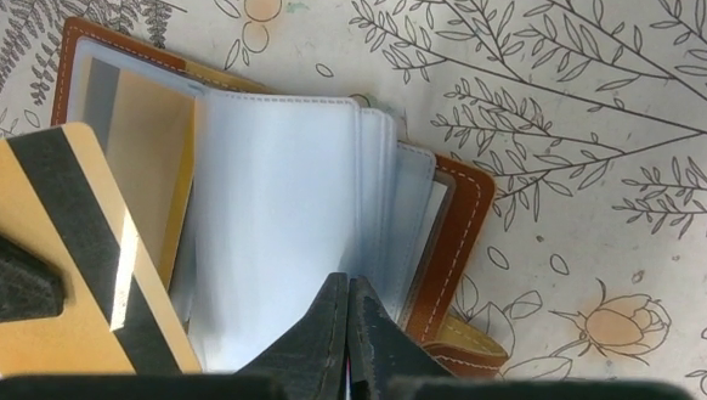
the point at (255, 74) depth (from camera): 16 cm
proximity winner the point at (85, 343) vs the point at (213, 320): The point at (85, 343)
the point at (9, 349) observed depth: 14 cm
